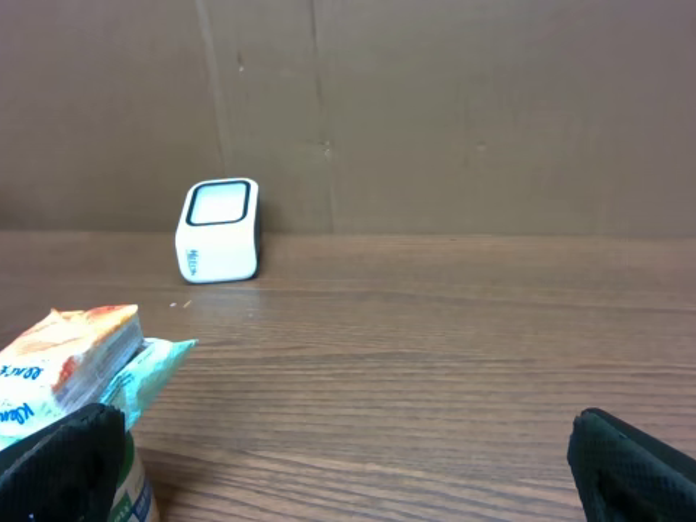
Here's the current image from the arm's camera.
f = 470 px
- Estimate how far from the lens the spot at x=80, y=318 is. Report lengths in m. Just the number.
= 0.241
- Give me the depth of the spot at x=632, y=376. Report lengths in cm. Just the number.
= 36.2
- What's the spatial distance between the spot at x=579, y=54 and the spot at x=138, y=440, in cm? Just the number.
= 56.1
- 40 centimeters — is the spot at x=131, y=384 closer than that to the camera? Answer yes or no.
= Yes
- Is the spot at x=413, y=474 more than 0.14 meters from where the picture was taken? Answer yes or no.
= Yes
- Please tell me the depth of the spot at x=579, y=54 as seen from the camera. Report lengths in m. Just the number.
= 0.505
